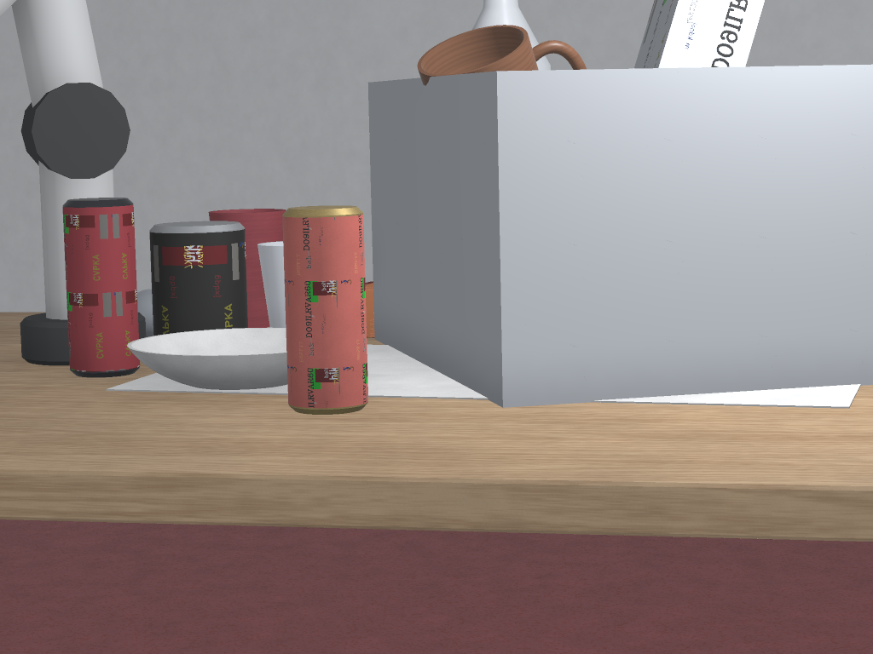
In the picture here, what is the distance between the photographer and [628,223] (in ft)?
4.10

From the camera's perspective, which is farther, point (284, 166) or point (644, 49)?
point (284, 166)

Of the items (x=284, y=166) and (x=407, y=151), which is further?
(x=284, y=166)

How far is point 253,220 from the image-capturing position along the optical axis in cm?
163.8

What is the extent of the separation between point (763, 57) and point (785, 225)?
397.1cm

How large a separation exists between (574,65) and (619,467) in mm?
485

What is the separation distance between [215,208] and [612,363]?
4.95m

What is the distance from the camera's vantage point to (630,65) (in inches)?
210.13

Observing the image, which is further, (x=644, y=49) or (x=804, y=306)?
(x=644, y=49)

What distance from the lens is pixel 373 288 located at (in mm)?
1622

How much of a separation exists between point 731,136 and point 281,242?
19.51 inches

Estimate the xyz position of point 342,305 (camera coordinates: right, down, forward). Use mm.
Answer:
(-61, -14, 1221)

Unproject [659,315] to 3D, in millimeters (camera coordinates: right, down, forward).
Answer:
(149, -8, 1263)

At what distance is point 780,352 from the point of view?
128.7cm

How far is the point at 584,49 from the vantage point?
540.3 cm

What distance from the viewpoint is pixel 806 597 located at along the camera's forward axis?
126.65 inches

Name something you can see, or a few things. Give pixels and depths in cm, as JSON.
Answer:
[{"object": "can", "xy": [101, 286], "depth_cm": 141.6}]

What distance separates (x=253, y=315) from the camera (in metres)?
1.66
